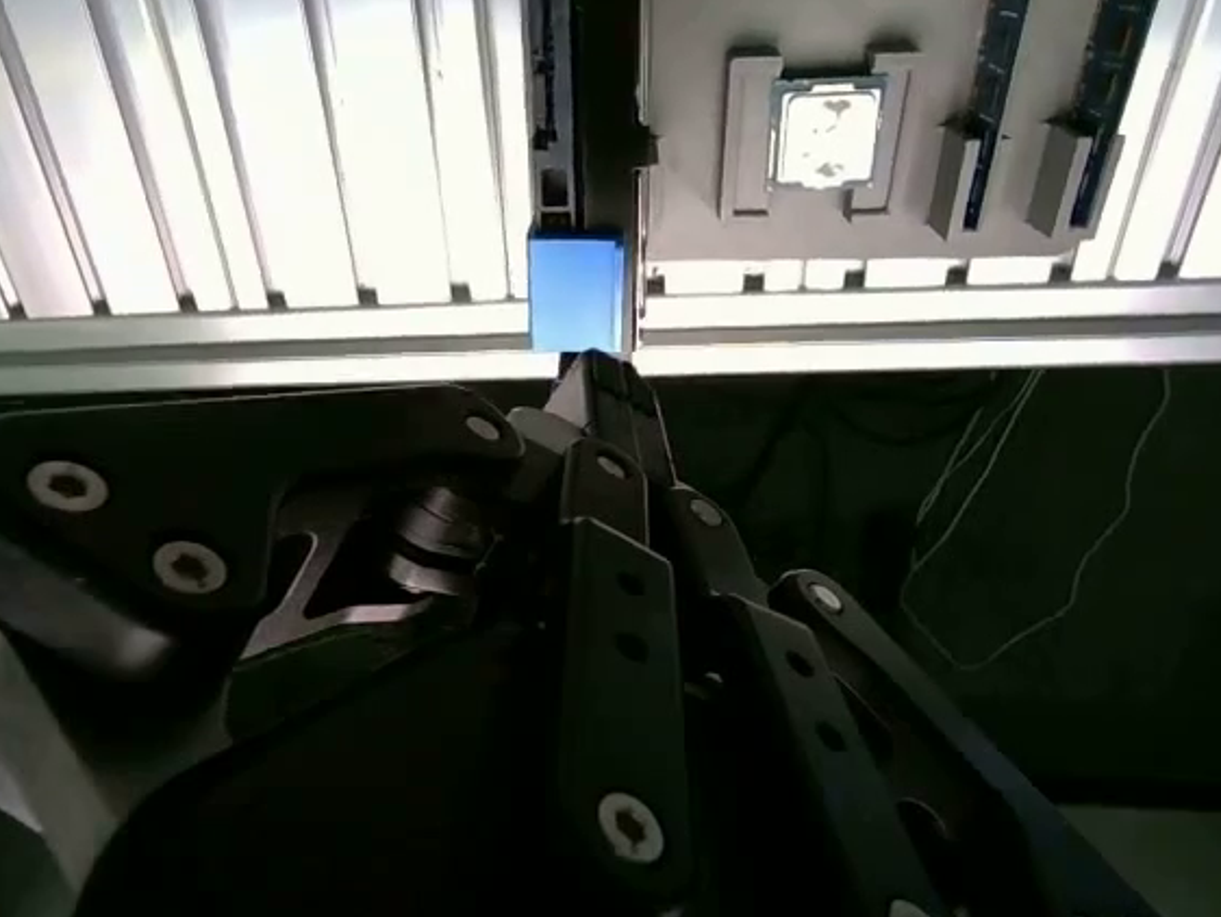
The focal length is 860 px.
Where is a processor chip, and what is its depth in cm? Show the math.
Position in the image: (822, 120)
Endpoints: (825, 81), (825, 187)
Apparent span = 187 - 81 = 106 px
Actual span: about 3.5 cm
Depth = focal length * actual span / apparent span = 860 * 3.5 / 106 = 28.4 cm
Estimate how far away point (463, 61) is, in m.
0.31
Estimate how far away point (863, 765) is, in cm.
8.3
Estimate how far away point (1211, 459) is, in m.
1.31
